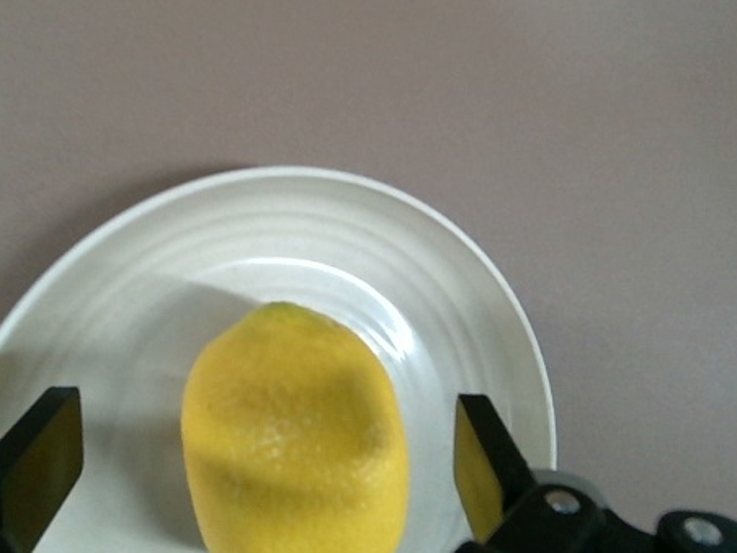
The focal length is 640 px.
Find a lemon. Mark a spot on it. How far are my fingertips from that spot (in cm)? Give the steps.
Where the fingertips would meet: pixel (269, 423), depth ~ 16.4 cm
Lemon: pixel (291, 421), depth ~ 14.9 cm
Ahead = object depth - fingertip depth = 14.9 - 16.4 = -1.5 cm
Right of the fingertips ~ 0.6 cm
Down from the fingertips ~ -0.6 cm
Distance = sqrt(ahead**2 + right**2 + down**2) = sqrt((-1.5)**2 + 0.6**2 + (-0.6)**2) = 1.7 cm
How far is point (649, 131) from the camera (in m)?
0.28
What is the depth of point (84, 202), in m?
0.20
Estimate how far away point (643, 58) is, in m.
0.28
